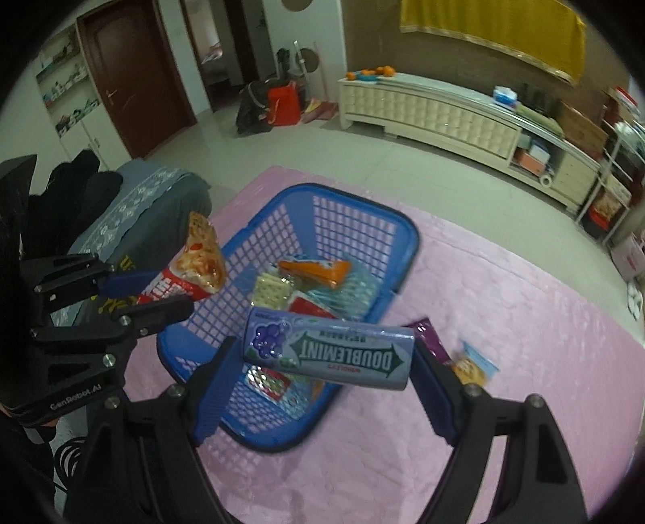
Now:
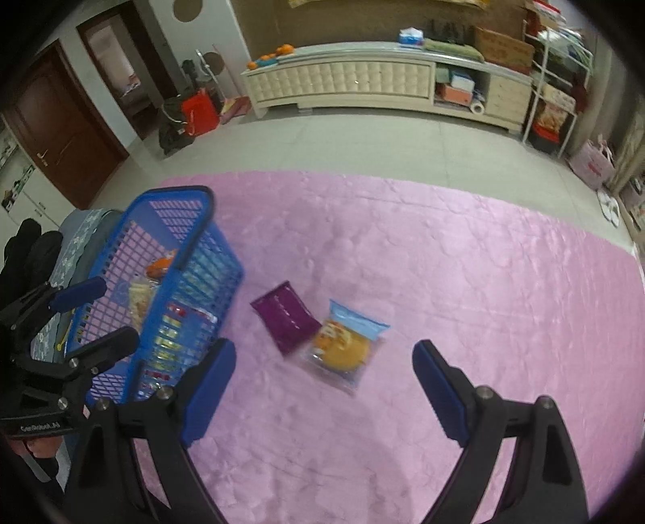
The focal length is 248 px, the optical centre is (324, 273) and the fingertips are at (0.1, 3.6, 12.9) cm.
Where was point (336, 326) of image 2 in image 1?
[470, 363]
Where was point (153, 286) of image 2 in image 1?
[289, 284]
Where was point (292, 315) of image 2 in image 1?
[431, 346]
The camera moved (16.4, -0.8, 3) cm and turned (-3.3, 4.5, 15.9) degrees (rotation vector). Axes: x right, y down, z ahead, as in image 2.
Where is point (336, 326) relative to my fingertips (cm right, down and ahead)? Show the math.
Same point in image 1: (470, 363)
Lens distortion: too large to triangulate
Depth ≈ 23.1 cm
Right of the camera = (x - centre x) × depth / focal length = (336 - 324) × 23.1 / 248 = 1.1 cm
Down from the camera = (y - centre y) × depth / focal length = (326 - 273) × 23.1 / 248 = 4.9 cm
From the fingertips = (right, down, depth) - fingertips = (1.1, 4.9, 23.1) - (0.1, 3.6, 12.9) = (1.0, 1.3, 10.2) cm
Between the fingers? no
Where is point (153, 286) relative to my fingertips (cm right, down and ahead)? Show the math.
Same point in image 1: (289, 284)
Lens distortion: too large to triangulate
Depth ≈ 25.4 cm
Right of the camera ≈ -21.3 cm
Down from the camera ≈ 1.7 cm
From the fingertips = (right, down, depth) - fingertips = (-21.3, 1.7, 25.4) - (0.1, 3.6, 12.9) = (-21.4, -1.9, 12.5) cm
Between the fingers? no
